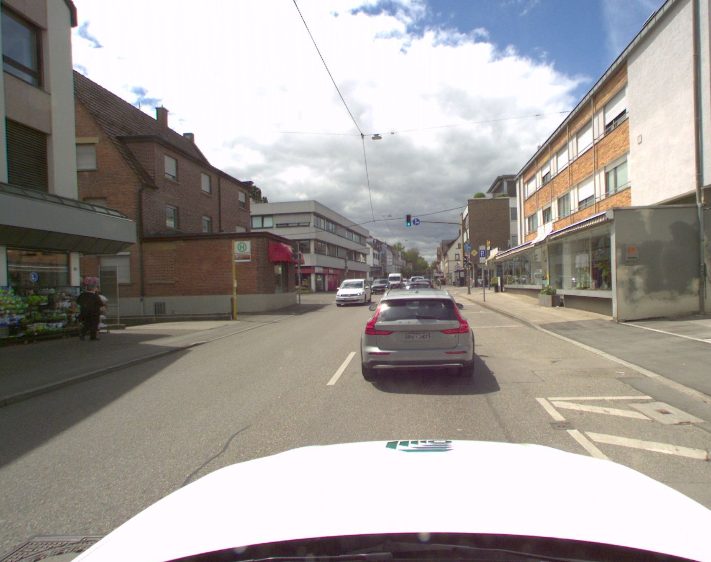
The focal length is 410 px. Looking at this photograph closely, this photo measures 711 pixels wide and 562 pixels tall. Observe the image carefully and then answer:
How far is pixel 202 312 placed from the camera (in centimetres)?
2301

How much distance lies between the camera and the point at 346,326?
14764mm

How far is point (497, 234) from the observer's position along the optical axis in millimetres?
48071

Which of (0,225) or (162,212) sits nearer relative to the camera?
(0,225)

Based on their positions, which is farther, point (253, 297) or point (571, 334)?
point (253, 297)

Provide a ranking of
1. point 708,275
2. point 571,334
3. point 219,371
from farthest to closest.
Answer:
point 708,275 → point 571,334 → point 219,371

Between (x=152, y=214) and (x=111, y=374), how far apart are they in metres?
18.0

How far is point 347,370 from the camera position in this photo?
24.6ft

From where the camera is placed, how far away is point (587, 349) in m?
8.22

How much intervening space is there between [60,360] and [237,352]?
358 centimetres

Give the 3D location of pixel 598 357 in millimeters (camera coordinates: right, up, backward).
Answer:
(4768, -1485, -7300)

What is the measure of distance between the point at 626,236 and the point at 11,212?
16.2 metres

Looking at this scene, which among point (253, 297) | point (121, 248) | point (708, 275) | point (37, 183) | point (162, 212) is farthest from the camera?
point (162, 212)

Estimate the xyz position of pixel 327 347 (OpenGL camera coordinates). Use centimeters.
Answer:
(-62, -162, -1022)

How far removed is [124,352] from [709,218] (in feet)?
53.8

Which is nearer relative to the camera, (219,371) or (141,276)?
(219,371)

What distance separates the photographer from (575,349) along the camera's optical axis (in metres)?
8.39

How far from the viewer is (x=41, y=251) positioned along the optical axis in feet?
42.0

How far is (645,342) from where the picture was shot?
8.06m

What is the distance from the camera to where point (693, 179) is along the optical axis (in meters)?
11.1

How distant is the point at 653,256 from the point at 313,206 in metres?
48.2

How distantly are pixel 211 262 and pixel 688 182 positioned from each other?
70.6 ft

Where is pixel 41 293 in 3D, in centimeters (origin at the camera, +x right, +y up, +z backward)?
(-853, -35, -1267)
